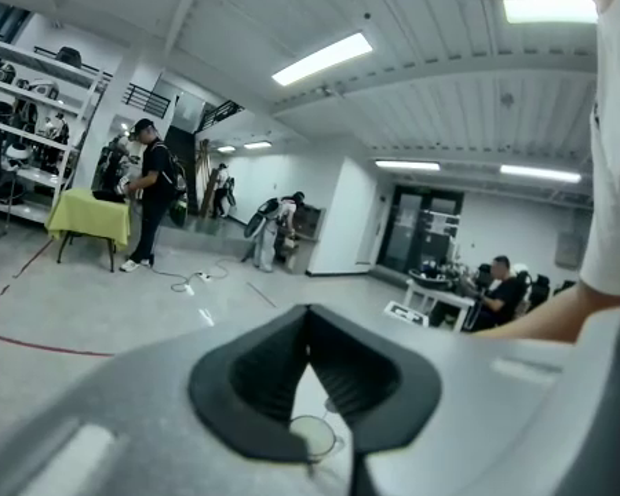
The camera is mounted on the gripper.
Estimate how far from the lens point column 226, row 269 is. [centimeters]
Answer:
Its depth is about 319.0 centimeters.
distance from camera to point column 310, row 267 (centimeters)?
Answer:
Approximately 428.1 centimeters.
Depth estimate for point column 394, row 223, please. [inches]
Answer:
Its depth is about 219.6 inches.
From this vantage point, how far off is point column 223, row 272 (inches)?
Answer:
119.4 inches.
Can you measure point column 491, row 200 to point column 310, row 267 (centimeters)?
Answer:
Somewhere around 474.5 centimeters.
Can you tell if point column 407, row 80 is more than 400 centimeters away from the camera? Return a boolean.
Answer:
False
